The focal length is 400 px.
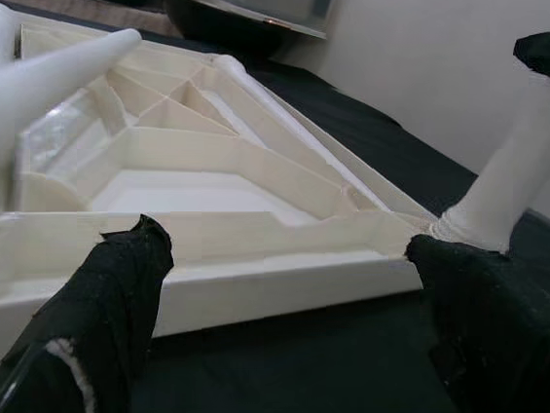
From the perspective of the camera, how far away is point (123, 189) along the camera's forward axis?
0.239 metres

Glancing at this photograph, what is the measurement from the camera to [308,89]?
79.4cm

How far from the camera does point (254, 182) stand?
30.0 centimetres

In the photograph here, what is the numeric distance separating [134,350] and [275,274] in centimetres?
11.2

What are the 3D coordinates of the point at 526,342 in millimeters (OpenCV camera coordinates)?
(41, 22, 65)

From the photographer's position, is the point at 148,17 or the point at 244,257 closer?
the point at 244,257

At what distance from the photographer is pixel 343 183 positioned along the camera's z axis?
0.290 metres

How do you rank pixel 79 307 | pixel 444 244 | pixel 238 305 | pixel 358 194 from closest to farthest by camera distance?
pixel 79 307, pixel 444 244, pixel 238 305, pixel 358 194

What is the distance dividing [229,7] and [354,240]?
29.86 inches

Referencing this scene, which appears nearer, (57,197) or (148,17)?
(57,197)

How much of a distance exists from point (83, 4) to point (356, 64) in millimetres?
702

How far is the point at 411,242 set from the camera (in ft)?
0.347

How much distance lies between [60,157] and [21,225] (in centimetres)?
11.2

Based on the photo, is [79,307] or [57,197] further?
[57,197]

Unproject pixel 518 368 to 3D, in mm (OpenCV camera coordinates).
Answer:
(40, 27, 66)

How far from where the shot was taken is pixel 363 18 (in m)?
0.867

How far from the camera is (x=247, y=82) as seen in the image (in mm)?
454

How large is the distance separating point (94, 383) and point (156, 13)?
1131mm

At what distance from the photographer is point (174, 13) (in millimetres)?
883

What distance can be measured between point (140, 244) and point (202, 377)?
0.324 feet

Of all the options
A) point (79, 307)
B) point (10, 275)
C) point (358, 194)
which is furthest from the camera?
point (358, 194)

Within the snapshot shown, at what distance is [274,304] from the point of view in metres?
0.187

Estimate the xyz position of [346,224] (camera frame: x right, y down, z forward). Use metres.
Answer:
(0.042, 0.011, 0.235)
